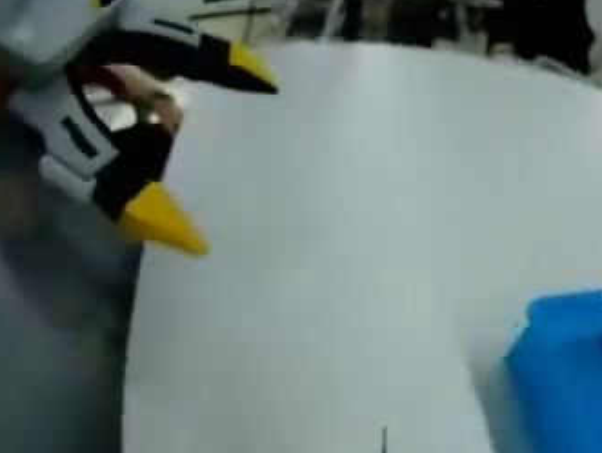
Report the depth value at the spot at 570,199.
roughly 13 inches
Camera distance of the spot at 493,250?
roughly 11 inches
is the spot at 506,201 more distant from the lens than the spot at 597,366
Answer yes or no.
yes
